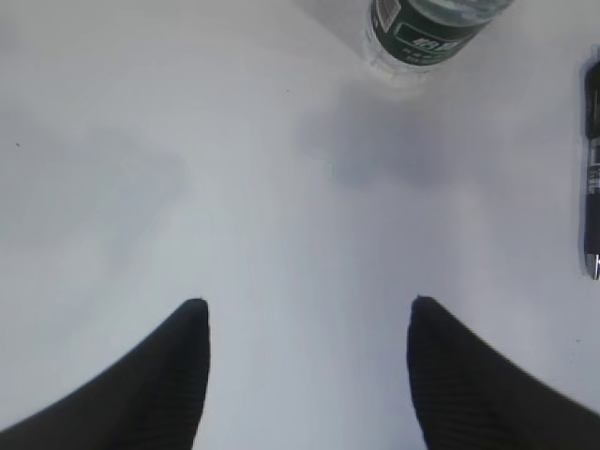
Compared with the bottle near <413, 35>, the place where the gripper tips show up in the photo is lower.
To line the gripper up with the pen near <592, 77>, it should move 0.17 metres to the right and 0.05 metres up.
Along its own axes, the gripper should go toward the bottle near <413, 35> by 0.05 metres to the right and 0.07 metres up.
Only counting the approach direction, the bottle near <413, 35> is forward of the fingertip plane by 0.13 metres.
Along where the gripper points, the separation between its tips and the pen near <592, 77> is 0.19 metres.
